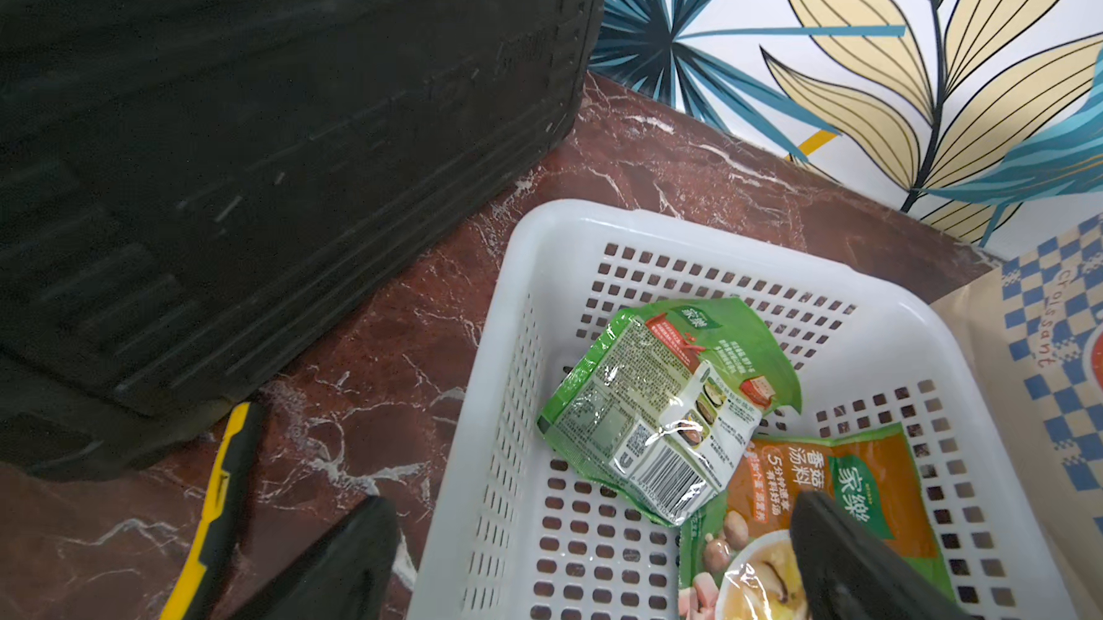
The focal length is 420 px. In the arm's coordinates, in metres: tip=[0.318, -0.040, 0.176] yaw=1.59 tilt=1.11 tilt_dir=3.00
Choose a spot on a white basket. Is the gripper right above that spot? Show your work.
White basket: at (547, 565)
Where the gripper would land: (511, 549)
Gap right in the picture ~ 0.025 m
Gap up in the picture ~ -0.004 m
Picture right, in the arm's axes = (cos(yaw), sin(yaw)) = (cos(1.59), sin(1.59)) = (-0.019, 1.000)
Picture up, in the arm's axes = (-sin(yaw), cos(yaw)) = (-1.000, -0.019)
Move = gap right * picture right + gap up * picture up = 0.025 * (-0.019, 1.000) + (-0.004) * (-1.000, -0.019) = (0.004, 0.025) m
New position = tip + move = (0.318, -0.040) + (0.004, 0.025) = (0.322, -0.015) m
Distance to move = sqrt(0.004**2 + 0.025**2) = 0.025 m
Lined up (within 0.02 m)? 0.025 >= 0.02, so no
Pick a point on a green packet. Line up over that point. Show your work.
Green packet: at (650, 419)
Where the gripper would land: (511, 549)
Gap right in the picture ~ 0.075 m
Gap up in the picture ~ 0.063 m
Picture right, in the arm's axes = (cos(yaw), sin(yaw)) = (cos(1.59), sin(1.59)) = (-0.019, 1.000)
Picture up, in the arm's axes = (-sin(yaw), cos(yaw)) = (-1.000, -0.019)
Move = gap right * picture right + gap up * picture up = 0.075 * (-0.019, 1.000) + 0.063 * (-1.000, -0.019) = (-0.064, 0.074) m
New position = tip + move = (0.318, -0.040) + (-0.064, 0.074) = (0.254, 0.034) m
Distance to move = sqrt((-0.064)**2 + 0.074**2) = 0.098 m
Lined up before moving (within 0.02 m)? 0.098 >= 0.02, so no
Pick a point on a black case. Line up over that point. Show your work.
Black case: at (282, 83)
Where the gripper would land: (511, 549)
Gap right in the picture ~ -0.108 m
Gap up in the picture ~ 0.118 m
Picture right, in the arm's axes = (cos(yaw), sin(yaw)) = (cos(1.59), sin(1.59)) = (-0.019, 1.000)
Picture up, in the arm's axes = (-sin(yaw), cos(yaw)) = (-1.000, -0.019)
Move = gap right * picture right + gap up * picture up = -0.108 * (-0.019, 1.000) + 0.118 * (-1.000, -0.019) = (-0.116, -0.110) m
New position = tip + move = (0.318, -0.040) + (-0.116, -0.110) = (0.202, -0.150) m
Distance to move = sqrt((-0.116)**2 + (-0.110)**2) = 0.160 m
Lined up before moving (within 0.02 m)? 0.160 >= 0.02, so no
